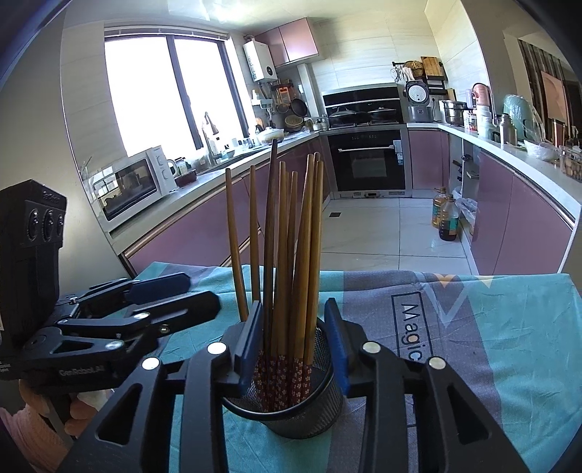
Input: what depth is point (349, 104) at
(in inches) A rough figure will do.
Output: The depth is 80 inches.
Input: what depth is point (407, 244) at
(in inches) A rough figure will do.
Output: The depth is 59 inches.
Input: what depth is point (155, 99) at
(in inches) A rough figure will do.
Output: The depth is 45 inches.
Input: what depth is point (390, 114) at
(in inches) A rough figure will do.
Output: The depth is 72 inches.
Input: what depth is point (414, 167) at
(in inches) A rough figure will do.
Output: The depth is 75 inches.
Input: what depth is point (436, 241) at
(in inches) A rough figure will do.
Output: The depth is 56 inches.
